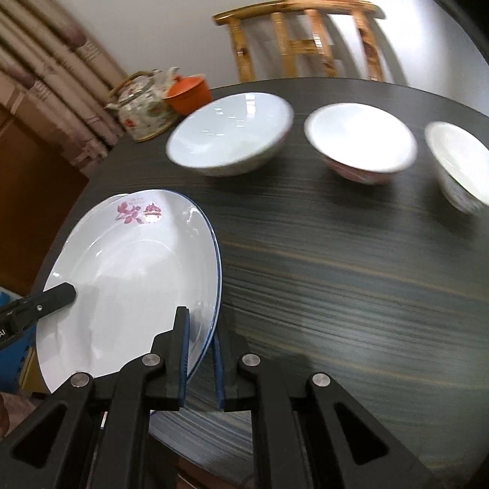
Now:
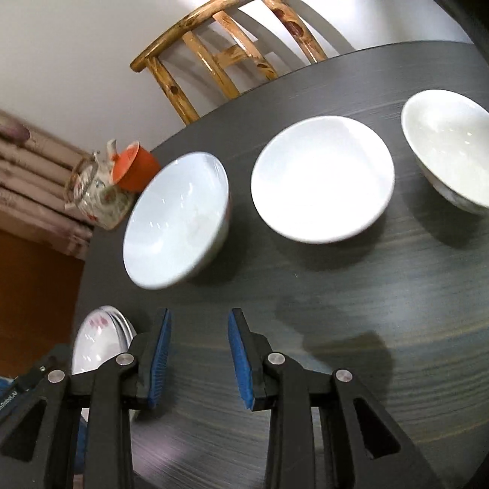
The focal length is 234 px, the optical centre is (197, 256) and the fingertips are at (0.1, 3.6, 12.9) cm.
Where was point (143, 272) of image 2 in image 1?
[186, 158]
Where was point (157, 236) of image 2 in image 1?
[204, 141]
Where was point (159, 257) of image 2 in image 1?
[200, 156]
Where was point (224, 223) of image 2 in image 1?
[272, 147]
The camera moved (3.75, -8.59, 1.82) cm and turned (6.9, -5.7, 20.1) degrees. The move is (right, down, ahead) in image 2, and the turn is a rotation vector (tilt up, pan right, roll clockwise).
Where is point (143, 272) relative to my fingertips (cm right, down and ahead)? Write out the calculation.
Match in image 1: (186, 158)
Lens distortion: too large to triangulate
Depth ≈ 24.1 cm
Right of the camera = (x - centre x) · depth / focal length = (143 - 197) · 24.1 / 234 = -5.6 cm
Down from the camera = (y - centre y) · depth / focal length = (272 - 256) · 24.1 / 234 = 1.6 cm
Offset = (right, down, depth) - fingertips = (-5.6, 1.6, 24.1) - (0.1, 3.6, 12.9) = (-5.7, -2.0, 11.2) cm
Between the fingers? no
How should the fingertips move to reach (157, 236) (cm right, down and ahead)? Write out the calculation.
Match in image 1: (204, 141)
Lens distortion: too large to triangulate
Depth ≈ 28.2 cm
Right of the camera = (x - centre x) · depth / focal length = (157 - 197) · 28.2 / 234 = -4.8 cm
Down from the camera = (y - centre y) · depth / focal length = (236 - 256) · 28.2 / 234 = -2.4 cm
Offset = (right, down, depth) - fingertips = (-4.8, -2.4, 28.2) - (0.1, 3.6, 12.9) = (-4.9, -6.0, 15.3) cm
Between the fingers? no
